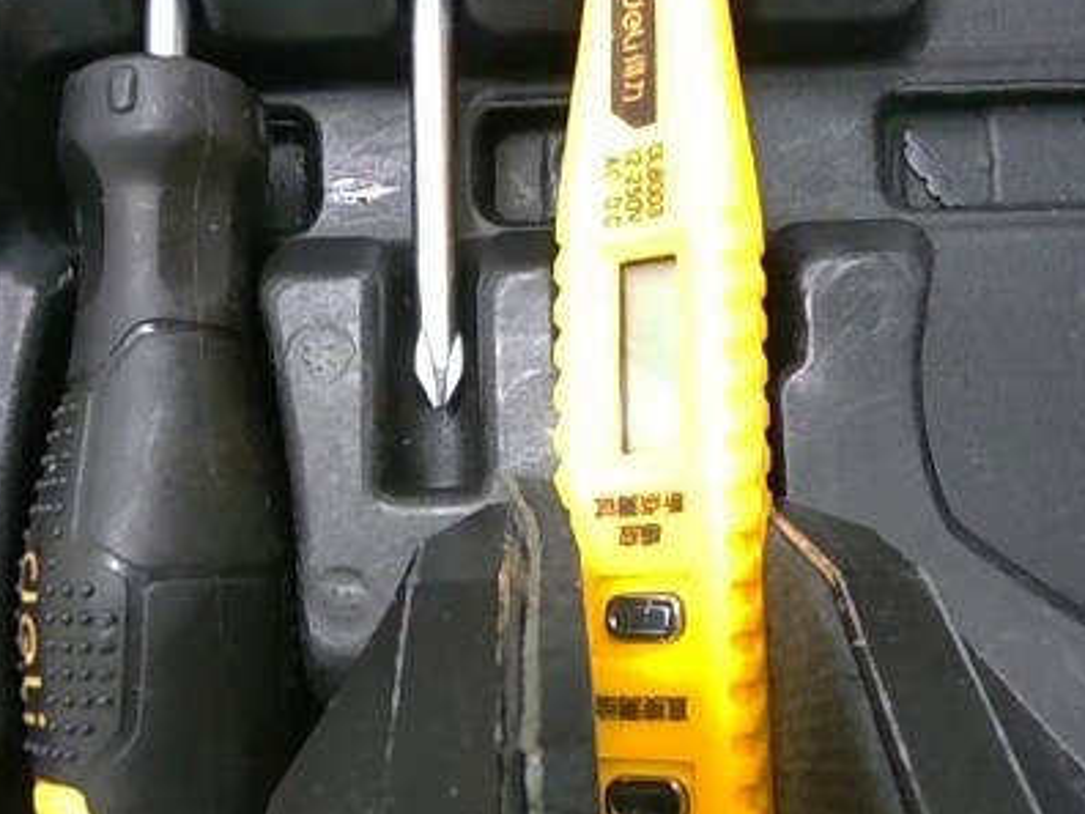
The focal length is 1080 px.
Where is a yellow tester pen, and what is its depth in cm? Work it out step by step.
Position in the image: (661, 401)
Edge pixels: (558, 366), (766, 360)
Span in pixels = √((766 - 558)² + (366 - 360)²) = 208 px
Real span ≈ 1.9 cm
Distance = focal length × real span / span in pixels = 1080 × 1.9 / 208 = 9.9 cm
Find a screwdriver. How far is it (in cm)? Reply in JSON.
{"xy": [157, 565], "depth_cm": 9.8}
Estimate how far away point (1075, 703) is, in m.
0.098
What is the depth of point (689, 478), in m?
0.090
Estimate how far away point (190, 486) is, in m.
0.100
